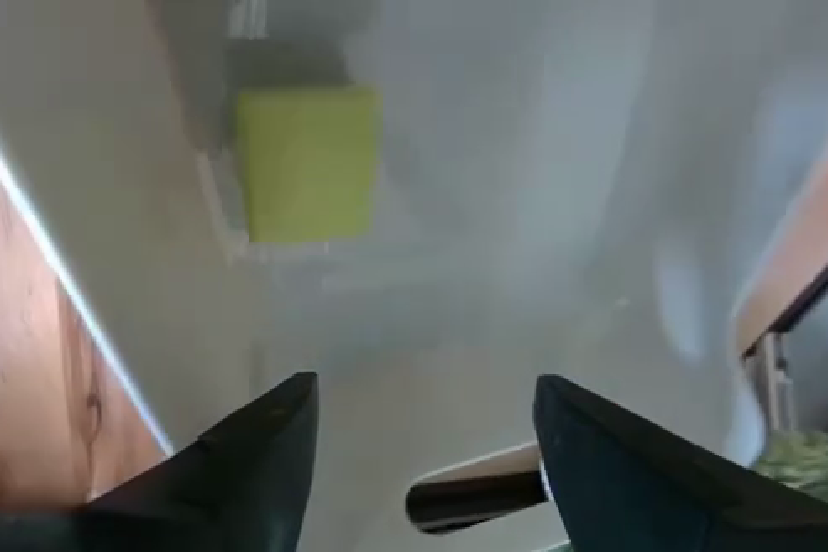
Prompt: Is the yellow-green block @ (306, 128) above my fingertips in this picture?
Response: yes

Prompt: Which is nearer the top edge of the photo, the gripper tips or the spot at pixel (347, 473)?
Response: the gripper tips

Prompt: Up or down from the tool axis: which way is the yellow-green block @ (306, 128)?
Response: up

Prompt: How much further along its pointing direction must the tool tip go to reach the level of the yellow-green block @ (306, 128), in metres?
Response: approximately 0.037 metres

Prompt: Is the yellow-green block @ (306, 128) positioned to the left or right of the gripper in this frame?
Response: left

